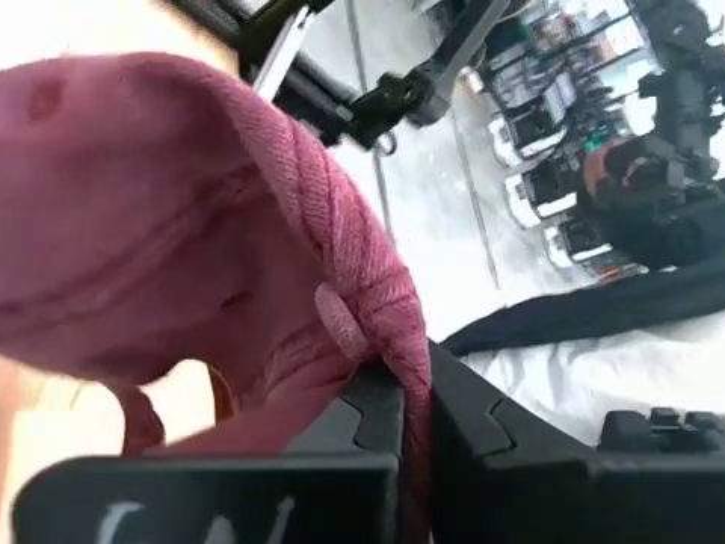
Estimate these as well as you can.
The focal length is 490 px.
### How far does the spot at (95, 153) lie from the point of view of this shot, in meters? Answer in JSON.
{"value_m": 0.137}

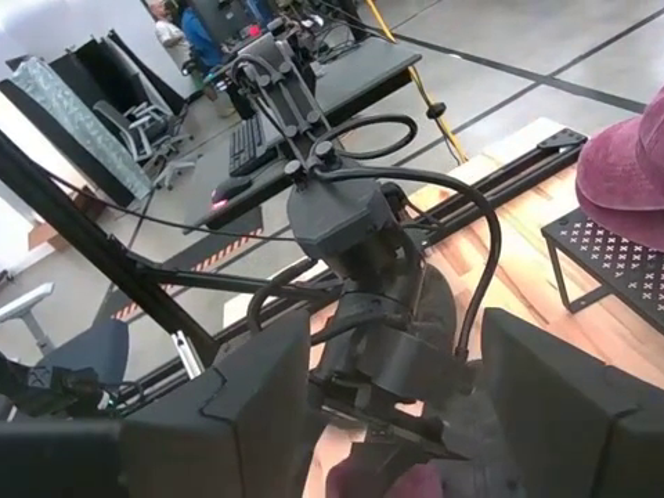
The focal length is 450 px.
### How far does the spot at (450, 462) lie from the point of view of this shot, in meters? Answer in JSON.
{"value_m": 0.394}

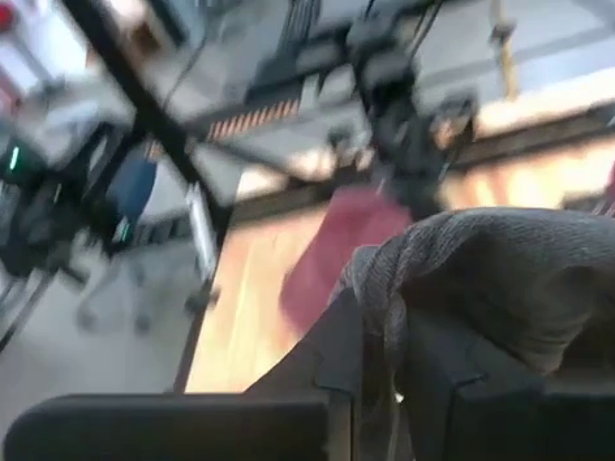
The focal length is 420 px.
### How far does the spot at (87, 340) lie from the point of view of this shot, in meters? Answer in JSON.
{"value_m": 2.021}

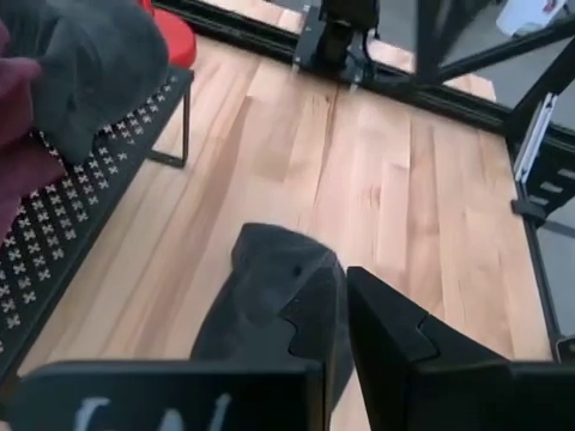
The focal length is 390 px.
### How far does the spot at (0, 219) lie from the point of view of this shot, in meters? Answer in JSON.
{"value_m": 0.264}

